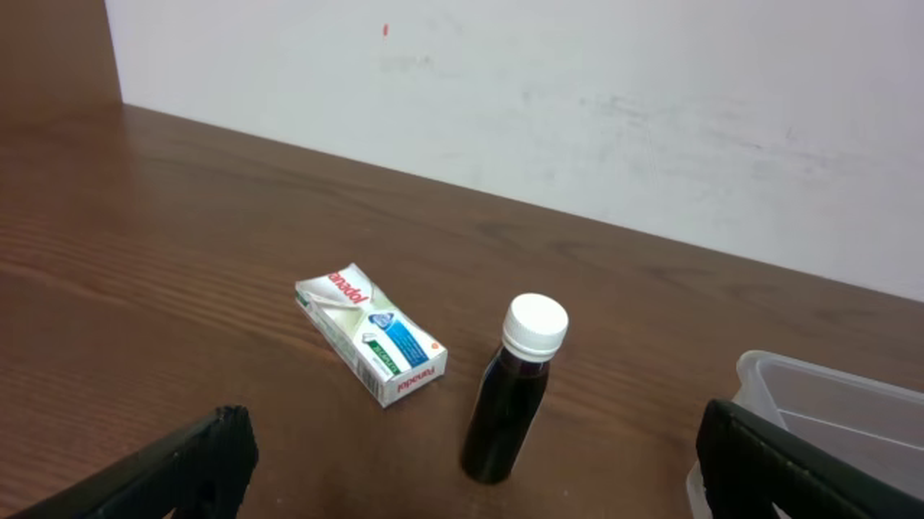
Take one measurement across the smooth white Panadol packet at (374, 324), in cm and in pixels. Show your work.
Real span ≈ 4.9 cm
Edge pixels: (338, 354), (395, 307)
Span in pixels = √((395 − 338)² + (354 − 307)²) = 74 px
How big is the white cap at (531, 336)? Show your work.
Real span ≈ 3.4 cm
Edge pixels: (524, 359), (545, 295)
Span in pixels = √((545 − 524)² + (359 − 295)²) = 67 px
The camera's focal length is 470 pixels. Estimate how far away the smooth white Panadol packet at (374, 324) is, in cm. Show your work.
Depth = focal length × real span ÷ span in pixels = 470 × 4.9 ÷ 74 = 31.1 cm
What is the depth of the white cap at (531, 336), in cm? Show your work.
Depth = focal length × real span ÷ span in pixels = 470 × 3.4 ÷ 67 = 23.9 cm
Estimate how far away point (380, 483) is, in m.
0.255
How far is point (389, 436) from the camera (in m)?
0.282
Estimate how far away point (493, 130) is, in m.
0.572
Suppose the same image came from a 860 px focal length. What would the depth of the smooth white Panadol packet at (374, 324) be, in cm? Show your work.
Depth = focal length × real span ÷ span in pixels = 860 × 4.9 ÷ 74 = 56.9 cm
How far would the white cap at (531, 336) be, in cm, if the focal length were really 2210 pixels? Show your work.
Depth = focal length × real span ÷ span in pixels = 2210 × 3.4 ÷ 67 = 112.1 cm
